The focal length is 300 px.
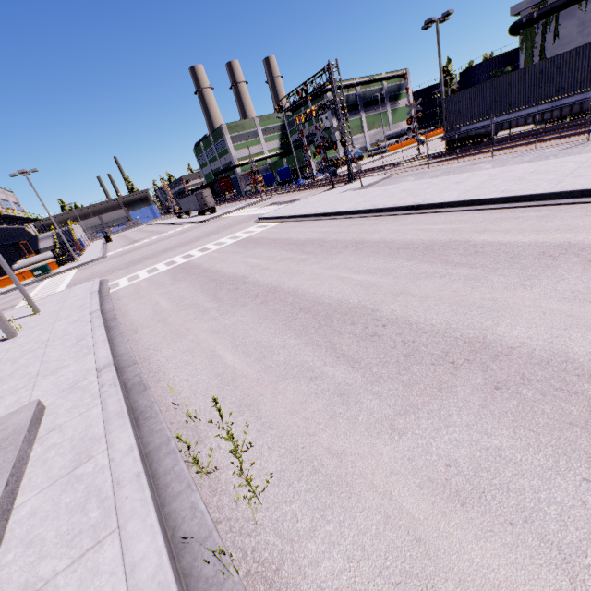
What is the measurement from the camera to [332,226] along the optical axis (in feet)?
44.7

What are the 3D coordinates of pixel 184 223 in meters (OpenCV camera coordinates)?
(-16.43, -10.57, 43.62)

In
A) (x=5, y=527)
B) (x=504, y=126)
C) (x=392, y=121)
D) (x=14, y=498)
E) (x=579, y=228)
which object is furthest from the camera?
(x=392, y=121)

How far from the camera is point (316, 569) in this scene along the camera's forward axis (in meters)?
2.40

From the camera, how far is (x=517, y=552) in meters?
2.15

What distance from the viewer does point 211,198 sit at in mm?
47969

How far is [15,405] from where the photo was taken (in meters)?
5.95

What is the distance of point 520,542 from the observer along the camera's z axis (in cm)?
220

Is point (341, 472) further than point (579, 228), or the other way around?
point (579, 228)

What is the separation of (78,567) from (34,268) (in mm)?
35921

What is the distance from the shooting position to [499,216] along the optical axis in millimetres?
8562

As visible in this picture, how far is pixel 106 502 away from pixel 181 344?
3892mm

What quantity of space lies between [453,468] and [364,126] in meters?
72.2

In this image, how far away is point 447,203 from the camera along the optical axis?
35.0 ft

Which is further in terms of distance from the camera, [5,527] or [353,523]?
[5,527]

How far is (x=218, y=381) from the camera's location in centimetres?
516

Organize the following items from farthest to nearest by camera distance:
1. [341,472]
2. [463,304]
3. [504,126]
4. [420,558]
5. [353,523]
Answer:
[504,126]
[463,304]
[341,472]
[353,523]
[420,558]

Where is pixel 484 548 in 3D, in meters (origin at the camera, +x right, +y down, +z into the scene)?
(1.42, 1.91, 2.22)

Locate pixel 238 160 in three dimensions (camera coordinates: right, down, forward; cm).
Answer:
(-1274, -3036, 6631)

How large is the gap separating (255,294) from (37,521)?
6106 mm

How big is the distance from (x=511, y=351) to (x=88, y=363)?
27.0 feet

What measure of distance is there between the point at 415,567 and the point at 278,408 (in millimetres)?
2281
